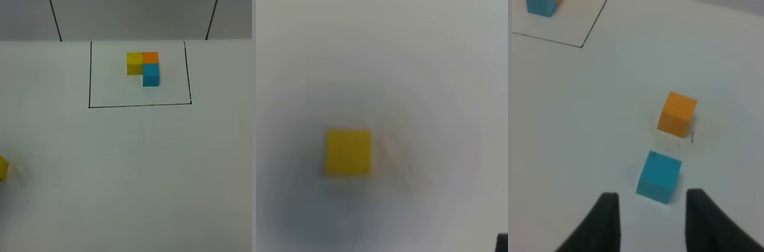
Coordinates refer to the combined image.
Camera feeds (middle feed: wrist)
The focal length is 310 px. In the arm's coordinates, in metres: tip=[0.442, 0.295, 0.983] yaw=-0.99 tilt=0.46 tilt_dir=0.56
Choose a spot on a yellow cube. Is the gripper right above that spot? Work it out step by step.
Yellow cube: at (348, 152)
Where the gripper would land: (343, 192)
Gap right in the image ≈ 0.006 m
Gap up in the image ≈ 0.045 m
Image right, in the arm's axes = (cos(yaw), sin(yaw)) = (cos(-0.99), sin(-0.99)) = (0.549, -0.836)
Image up, in the arm's axes = (-sin(yaw), cos(yaw)) = (0.836, 0.549)
Move = gap right × image right + gap up × image up = 0.006 × (0.549, -0.836) + 0.045 × (0.836, 0.549) = (0.041, 0.020) m
New position = tip + move = (0.442, 0.295) + (0.041, 0.020) = (0.483, 0.315) m
Length of the move = √(0.041² + 0.020²) = 0.046 m
Lined up (within 0.02 m)? 0.046 ≥ 0.02, so no
